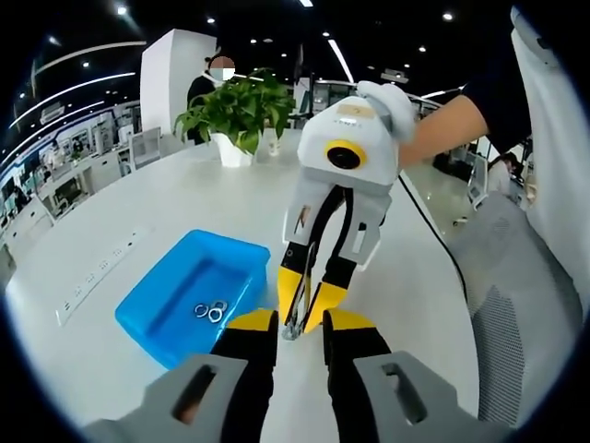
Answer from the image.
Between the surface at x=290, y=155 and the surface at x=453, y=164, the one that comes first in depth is the surface at x=290, y=155.
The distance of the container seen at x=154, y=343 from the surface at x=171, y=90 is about 320.7 cm.
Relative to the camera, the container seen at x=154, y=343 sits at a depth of 13.9 cm.
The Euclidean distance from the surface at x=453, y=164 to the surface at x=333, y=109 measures 561.6 cm.
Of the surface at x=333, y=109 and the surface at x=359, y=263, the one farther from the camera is the surface at x=359, y=263.
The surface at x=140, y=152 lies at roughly 164.3 cm from the camera.
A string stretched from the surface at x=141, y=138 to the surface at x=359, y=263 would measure 254.9 cm.
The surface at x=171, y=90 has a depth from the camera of 189.7 cm.
